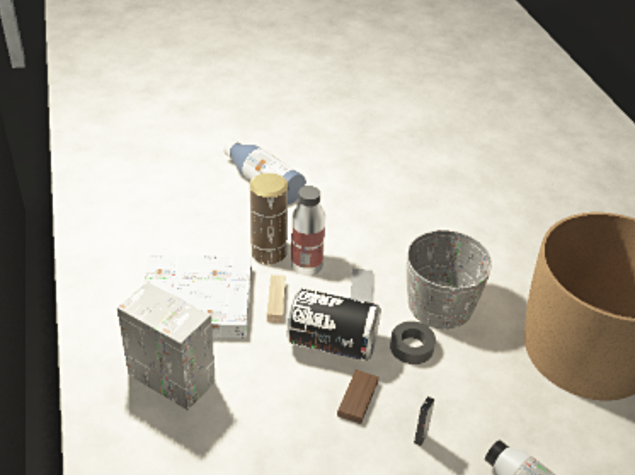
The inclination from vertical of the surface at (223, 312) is 90°.
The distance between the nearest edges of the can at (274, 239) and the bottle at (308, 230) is 10 mm.
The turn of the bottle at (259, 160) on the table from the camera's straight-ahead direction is 47°.
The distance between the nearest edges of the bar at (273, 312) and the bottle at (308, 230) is 26 mm.
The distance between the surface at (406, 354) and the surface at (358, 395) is 90 mm.
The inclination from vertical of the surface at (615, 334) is 1°.
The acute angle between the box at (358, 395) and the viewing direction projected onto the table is 19°.
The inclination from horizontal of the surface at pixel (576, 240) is 89°.
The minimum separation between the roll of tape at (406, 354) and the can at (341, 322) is 18 mm.
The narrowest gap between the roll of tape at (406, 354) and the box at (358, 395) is 47 mm.
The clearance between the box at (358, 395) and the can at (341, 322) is 14 mm.
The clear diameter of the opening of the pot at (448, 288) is 110 mm.
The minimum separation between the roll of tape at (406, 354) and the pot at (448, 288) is 13 mm.
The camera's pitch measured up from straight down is 48°.
